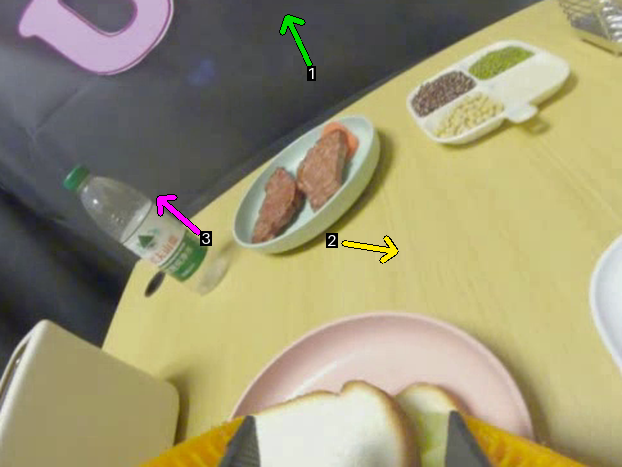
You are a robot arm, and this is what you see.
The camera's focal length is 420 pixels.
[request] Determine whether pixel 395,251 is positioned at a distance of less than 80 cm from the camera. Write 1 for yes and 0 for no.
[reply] 1
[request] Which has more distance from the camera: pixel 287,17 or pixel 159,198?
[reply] Pixel 159,198
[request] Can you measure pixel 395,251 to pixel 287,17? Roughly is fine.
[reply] 54 cm
